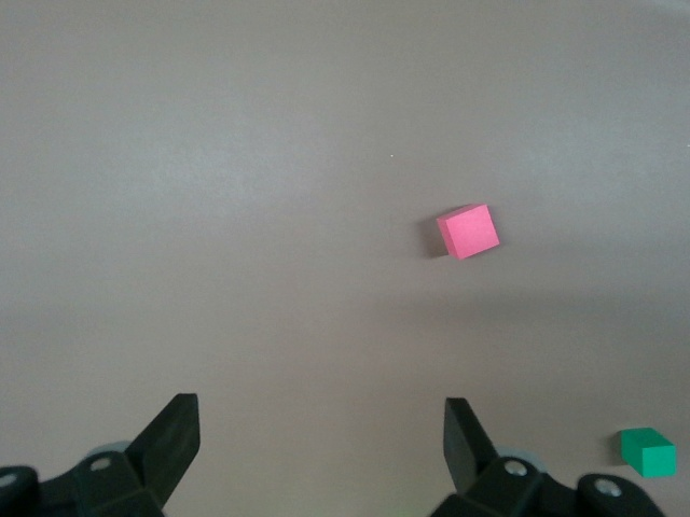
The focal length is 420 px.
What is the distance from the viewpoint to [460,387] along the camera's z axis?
0.666 m

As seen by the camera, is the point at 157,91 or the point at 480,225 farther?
the point at 157,91

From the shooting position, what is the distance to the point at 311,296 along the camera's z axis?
648mm

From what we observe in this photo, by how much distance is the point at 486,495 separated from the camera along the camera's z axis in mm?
95

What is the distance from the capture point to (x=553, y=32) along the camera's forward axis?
23.08 inches

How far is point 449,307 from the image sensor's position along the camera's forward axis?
2.122 feet

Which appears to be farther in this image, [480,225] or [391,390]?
[391,390]

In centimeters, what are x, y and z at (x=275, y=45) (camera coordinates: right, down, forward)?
(-10.4, -31.1, 59.4)

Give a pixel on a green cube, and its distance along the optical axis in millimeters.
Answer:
(647, 451), 632 millimeters

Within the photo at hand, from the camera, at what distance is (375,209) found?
0.627 meters

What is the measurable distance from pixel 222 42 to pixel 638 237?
2.230 feet

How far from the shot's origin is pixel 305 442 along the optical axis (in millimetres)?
683

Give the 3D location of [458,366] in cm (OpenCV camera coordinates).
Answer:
(17.5, 16.4, 66.0)

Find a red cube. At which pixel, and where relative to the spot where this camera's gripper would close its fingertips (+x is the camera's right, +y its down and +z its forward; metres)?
(468, 232), offset (0.174, -0.105, 0.405)

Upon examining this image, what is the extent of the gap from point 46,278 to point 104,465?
0.679 meters

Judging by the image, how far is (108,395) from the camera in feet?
2.220

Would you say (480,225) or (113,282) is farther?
(113,282)

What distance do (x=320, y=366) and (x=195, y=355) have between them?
0.200 meters

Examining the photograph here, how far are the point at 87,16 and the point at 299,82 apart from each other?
1.032ft
